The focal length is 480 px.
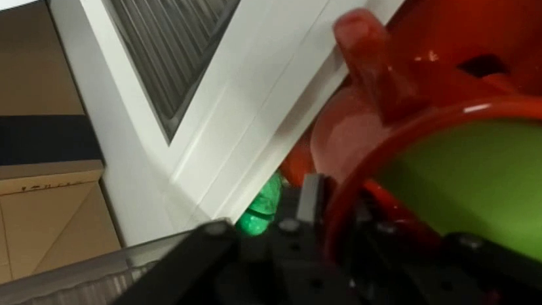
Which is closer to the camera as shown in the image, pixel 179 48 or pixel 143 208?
pixel 179 48

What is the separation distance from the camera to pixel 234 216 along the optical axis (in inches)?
10.15

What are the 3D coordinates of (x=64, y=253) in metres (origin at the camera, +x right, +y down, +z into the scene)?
(-0.470, 0.230, 1.061)

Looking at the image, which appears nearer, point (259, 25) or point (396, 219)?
point (396, 219)

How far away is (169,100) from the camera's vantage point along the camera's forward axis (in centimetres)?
29.0

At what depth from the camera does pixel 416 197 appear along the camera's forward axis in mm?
143

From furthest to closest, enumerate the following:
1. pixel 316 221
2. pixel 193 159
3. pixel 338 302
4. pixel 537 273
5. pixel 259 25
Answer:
pixel 193 159 → pixel 259 25 → pixel 316 221 → pixel 537 273 → pixel 338 302

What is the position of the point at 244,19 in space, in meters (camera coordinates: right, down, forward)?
(-0.012, -0.062, 0.224)

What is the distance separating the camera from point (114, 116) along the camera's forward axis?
1.127 m

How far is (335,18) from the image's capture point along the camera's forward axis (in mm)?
180

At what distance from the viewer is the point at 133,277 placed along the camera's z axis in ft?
0.756

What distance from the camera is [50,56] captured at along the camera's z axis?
1320 millimetres

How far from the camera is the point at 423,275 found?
0.104 metres

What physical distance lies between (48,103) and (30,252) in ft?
1.278

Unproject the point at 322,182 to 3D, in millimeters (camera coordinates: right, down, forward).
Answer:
(17, 10, 164)

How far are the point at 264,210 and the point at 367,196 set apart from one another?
12.3 centimetres

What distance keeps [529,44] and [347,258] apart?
0.249m

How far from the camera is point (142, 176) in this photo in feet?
3.422

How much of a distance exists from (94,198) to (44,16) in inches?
24.44

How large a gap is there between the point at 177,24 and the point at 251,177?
0.364 ft

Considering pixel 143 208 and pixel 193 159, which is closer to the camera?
pixel 193 159

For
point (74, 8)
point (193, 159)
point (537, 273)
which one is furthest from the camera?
point (74, 8)

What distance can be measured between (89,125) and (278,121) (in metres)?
1.110
